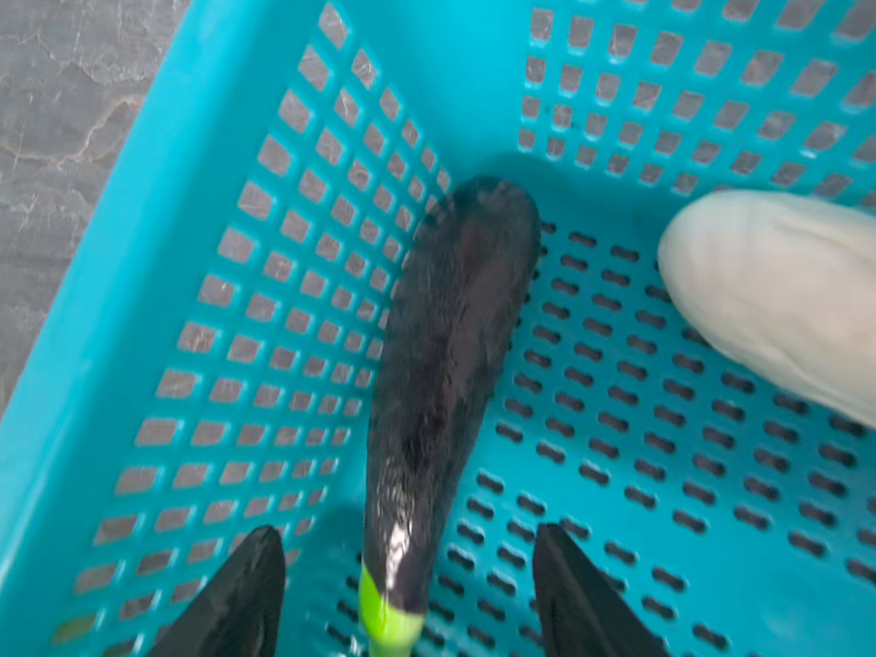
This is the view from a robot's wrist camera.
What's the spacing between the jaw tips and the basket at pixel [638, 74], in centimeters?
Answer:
Approx. 12.7 cm.
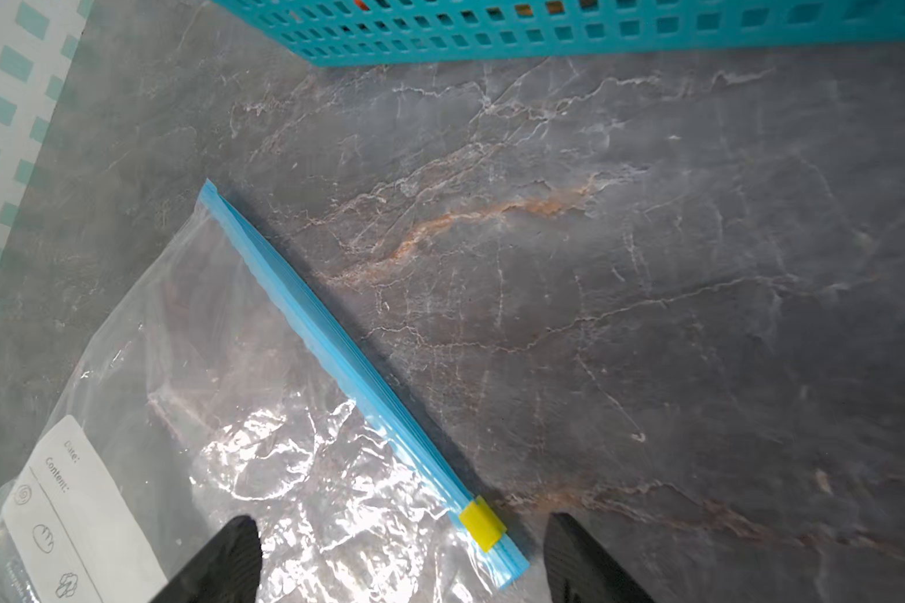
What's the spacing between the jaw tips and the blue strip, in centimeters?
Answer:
Approx. 8.9 cm.
